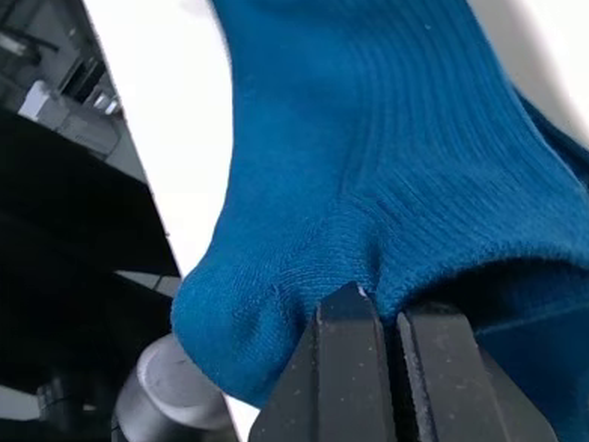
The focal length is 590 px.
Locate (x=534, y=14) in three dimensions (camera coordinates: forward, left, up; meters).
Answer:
(0.168, -0.070, 0.060)

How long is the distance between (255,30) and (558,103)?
90 mm

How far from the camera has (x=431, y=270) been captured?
0.086 m

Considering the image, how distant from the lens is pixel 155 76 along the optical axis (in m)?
0.297

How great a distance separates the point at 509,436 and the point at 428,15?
0.364 ft

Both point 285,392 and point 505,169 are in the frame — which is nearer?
point 285,392

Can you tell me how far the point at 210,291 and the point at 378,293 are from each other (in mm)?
47

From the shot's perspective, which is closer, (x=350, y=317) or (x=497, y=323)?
(x=350, y=317)

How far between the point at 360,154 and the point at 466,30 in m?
0.041

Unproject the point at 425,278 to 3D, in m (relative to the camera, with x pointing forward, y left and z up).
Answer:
(0.086, -0.019, -0.009)

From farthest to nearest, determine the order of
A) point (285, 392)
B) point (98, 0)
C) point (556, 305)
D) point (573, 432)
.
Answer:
point (98, 0), point (573, 432), point (556, 305), point (285, 392)

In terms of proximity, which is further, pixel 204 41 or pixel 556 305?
pixel 204 41

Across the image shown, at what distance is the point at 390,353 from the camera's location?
8.0 cm

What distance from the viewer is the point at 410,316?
0.078 metres

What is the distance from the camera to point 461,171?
4.36 inches

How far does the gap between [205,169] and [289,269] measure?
14.6 centimetres

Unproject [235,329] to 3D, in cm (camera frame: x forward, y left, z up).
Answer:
(11.6, 1.2, -2.2)

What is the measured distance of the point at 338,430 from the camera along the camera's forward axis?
0.200 ft

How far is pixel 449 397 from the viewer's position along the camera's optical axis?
0.064 m

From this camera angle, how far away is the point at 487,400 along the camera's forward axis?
0.210ft

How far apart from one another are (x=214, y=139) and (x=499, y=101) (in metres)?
0.147

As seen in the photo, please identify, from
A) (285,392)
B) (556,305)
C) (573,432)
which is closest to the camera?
(285,392)

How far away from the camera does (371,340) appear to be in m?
0.073
